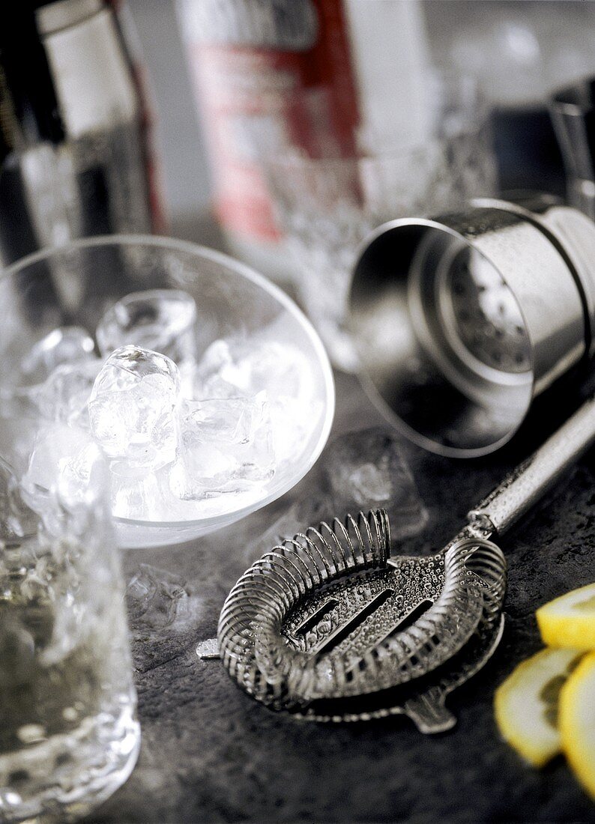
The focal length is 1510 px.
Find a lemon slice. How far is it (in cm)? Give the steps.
Pixel: (534, 703)
Endpoints: (521, 756), (547, 649)
Apparent size = √((547 − 521)² + (756 − 649)²) = 110 px
Actual size ≈ 3.0 cm
Distance = focal length × actual size ÷ apparent size = 1510 × 3.0 ÷ 110 = 41.2 cm
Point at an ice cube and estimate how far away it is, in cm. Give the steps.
Pixel: (135, 410)
Endpoints: (135, 473), (137, 347)
Apparent size = √((137 − 135)² + (473 − 347)²) = 126 px
Actual size ≈ 3.9 cm
Distance = focal length × actual size ÷ apparent size = 1510 × 3.9 ÷ 126 = 46.7 cm
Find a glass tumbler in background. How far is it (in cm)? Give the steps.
Pixel: (377, 198)
Endpoints: (297, 280), (480, 100)
Apparent size = √((480 − 297)² + (280 − 100)²) = 257 px
Actual size ≈ 9.8 cm
Distance = focal length × actual size ÷ apparent size = 1510 × 9.8 ÷ 257 = 57.6 cm
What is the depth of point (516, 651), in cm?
43.8
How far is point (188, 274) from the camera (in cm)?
56.0
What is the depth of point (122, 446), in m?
0.470
